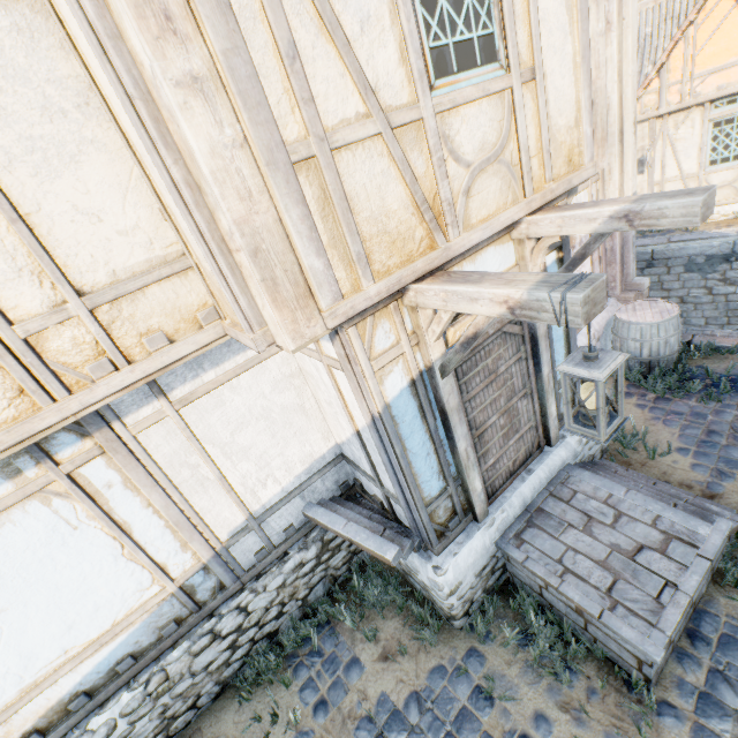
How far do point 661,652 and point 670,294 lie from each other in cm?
1204

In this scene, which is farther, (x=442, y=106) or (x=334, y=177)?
(x=442, y=106)

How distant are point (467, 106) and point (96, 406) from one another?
3650mm

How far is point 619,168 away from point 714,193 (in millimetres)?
4925

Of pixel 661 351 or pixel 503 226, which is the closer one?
pixel 503 226

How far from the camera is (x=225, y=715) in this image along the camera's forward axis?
4.36 meters

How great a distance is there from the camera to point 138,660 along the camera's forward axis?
13.3ft

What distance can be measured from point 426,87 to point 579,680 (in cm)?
534

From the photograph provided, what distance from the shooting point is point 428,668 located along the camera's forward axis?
4.09m

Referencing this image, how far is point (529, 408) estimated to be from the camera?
14.6 ft

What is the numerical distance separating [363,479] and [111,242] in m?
3.69

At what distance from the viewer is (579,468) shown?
4727 mm

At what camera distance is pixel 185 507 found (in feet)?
13.0

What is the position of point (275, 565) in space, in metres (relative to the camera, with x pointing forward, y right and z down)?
(4.69, -1.19, 2.50)

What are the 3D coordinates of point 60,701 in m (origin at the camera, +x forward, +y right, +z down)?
(3.73, -3.12, 3.36)

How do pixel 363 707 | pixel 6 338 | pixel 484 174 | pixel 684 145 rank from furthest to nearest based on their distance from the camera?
pixel 684 145, pixel 363 707, pixel 484 174, pixel 6 338

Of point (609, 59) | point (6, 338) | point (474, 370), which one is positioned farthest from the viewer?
point (609, 59)

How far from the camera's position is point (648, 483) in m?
4.66

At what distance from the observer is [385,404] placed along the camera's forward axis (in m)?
3.16

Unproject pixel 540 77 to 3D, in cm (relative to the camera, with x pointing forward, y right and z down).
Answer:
(305, 142, -241)

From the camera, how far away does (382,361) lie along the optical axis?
9.98ft

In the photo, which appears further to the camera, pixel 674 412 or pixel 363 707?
pixel 674 412

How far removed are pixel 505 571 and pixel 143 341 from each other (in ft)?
15.4
